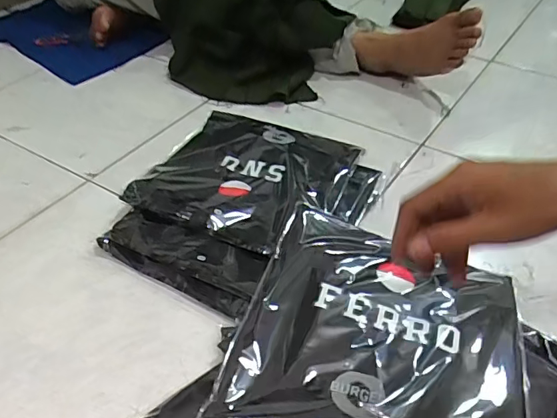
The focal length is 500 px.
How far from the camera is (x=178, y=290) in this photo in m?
0.61

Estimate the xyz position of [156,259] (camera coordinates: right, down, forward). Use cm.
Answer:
(-15.9, 6.6, 63.0)

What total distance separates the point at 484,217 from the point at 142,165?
59.9cm

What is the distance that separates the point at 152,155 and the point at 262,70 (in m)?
0.33

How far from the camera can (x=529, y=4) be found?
142.7 centimetres

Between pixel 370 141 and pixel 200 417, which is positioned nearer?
pixel 200 417

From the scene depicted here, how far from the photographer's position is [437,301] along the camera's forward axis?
587mm

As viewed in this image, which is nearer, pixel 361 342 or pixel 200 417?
pixel 200 417

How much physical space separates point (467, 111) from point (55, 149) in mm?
888

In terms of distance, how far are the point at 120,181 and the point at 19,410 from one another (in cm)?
39.4

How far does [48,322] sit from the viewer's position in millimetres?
564

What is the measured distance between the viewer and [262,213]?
68.4 cm

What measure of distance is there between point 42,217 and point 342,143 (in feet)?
1.67

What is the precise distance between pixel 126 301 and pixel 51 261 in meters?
0.13

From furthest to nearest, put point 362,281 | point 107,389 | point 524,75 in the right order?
point 524,75 > point 362,281 > point 107,389

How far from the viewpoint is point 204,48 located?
1.02 m

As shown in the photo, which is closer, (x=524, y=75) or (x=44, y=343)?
(x=44, y=343)

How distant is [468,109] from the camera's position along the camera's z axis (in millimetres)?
1174

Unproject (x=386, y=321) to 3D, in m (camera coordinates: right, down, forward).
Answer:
(0.120, 0.126, 0.558)

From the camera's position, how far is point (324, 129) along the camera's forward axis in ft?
2.96

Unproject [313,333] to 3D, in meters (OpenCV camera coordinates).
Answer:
(0.037, 0.135, 0.533)

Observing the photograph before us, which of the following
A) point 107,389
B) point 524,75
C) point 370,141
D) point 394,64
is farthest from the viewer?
point 524,75

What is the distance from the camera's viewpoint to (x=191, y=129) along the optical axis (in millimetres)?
873
